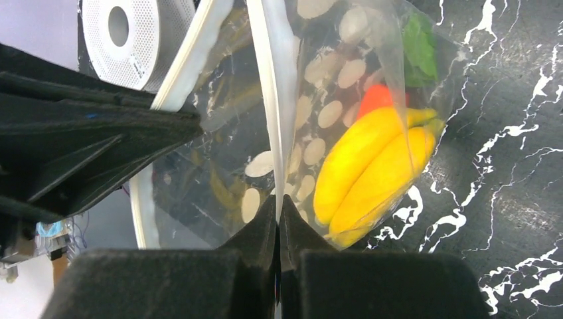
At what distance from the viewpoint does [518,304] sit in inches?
10.82

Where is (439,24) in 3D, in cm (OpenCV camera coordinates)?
(14.5, -12.7, 26.2)

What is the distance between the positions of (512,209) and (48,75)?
1.144ft

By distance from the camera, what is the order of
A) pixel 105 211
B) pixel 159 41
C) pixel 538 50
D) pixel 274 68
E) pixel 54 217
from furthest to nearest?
1. pixel 105 211
2. pixel 159 41
3. pixel 538 50
4. pixel 54 217
5. pixel 274 68

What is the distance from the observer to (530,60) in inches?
9.26

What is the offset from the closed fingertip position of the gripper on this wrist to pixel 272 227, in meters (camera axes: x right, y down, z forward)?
(-0.001, 0.004, -0.049)

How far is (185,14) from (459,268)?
477mm

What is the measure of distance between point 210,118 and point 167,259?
0.422ft

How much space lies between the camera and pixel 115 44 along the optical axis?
0.430 m

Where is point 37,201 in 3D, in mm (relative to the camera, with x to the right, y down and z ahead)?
(-107, 17, 125)

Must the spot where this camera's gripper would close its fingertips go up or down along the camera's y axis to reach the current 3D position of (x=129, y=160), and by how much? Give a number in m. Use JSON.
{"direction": "up", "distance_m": 0.020}

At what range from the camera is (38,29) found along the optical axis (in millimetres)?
581

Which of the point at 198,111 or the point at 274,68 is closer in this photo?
the point at 274,68

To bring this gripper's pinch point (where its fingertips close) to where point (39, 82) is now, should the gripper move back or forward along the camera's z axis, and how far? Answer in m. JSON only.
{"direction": "back", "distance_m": 0.039}

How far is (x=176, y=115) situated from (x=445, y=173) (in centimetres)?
26.3

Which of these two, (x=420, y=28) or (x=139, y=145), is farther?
(x=420, y=28)

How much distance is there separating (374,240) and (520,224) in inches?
5.55

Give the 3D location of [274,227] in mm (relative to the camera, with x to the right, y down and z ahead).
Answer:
(-3, 23, 101)

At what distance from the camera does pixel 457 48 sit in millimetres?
260

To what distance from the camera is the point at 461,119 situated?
0.270m

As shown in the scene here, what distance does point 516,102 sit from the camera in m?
0.245

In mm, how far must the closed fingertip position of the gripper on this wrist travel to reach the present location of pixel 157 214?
75

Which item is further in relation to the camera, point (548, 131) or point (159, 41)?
point (159, 41)

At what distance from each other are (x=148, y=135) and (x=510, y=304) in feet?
1.159

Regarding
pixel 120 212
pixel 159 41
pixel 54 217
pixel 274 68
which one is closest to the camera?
pixel 274 68

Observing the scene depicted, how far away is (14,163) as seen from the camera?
0.118 metres

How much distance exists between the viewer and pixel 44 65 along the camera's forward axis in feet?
0.377
